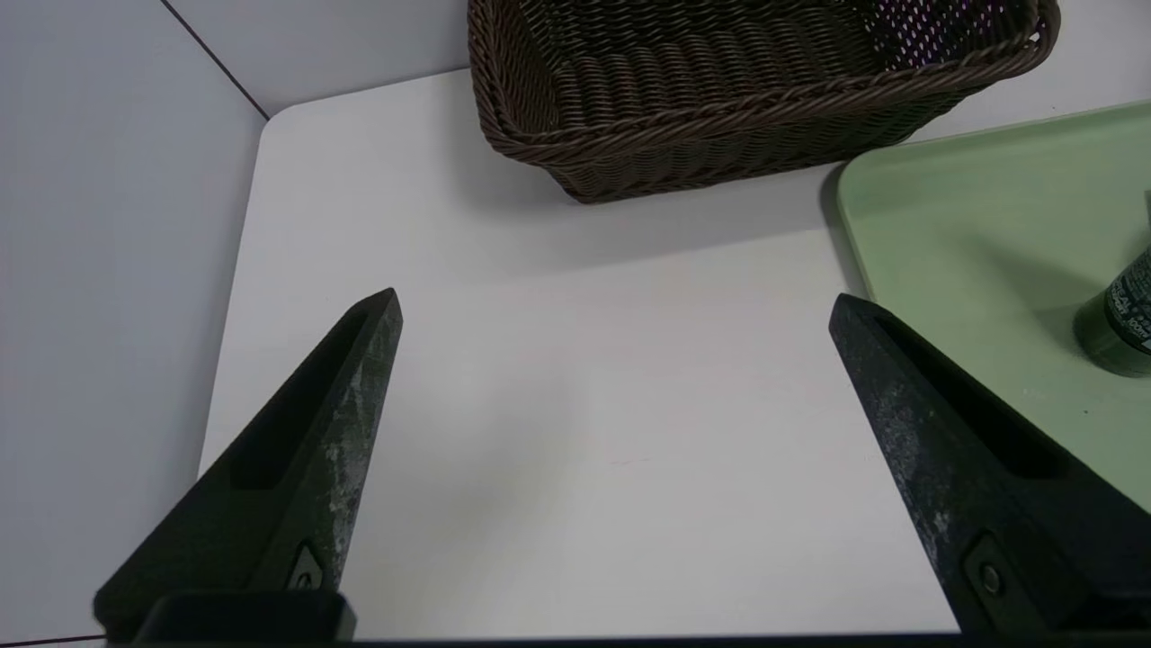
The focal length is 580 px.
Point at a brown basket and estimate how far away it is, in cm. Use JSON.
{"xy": [649, 95], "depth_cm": 42.5}
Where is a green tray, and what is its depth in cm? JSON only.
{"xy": [996, 214], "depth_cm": 34.9}
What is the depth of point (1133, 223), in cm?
33.2
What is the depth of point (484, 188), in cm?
42.9
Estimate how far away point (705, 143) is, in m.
0.33
